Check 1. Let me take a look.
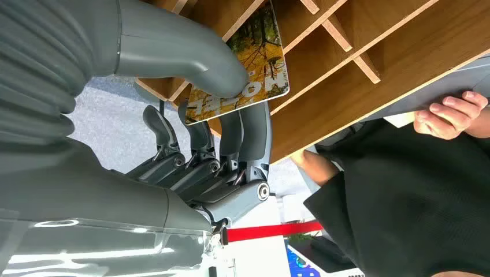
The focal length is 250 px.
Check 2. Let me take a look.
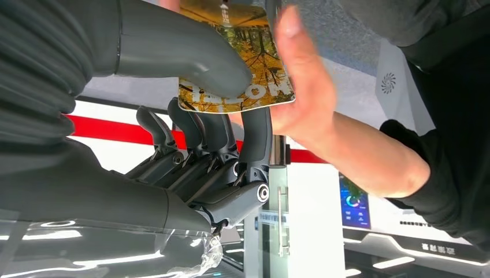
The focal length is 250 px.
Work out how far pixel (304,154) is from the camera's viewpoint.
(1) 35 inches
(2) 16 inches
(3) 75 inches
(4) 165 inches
1

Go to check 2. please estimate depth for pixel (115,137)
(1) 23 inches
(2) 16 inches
1

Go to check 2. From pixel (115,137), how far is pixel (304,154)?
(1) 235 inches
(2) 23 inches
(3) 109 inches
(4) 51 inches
2

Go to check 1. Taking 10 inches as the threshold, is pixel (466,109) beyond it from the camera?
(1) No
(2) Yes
2

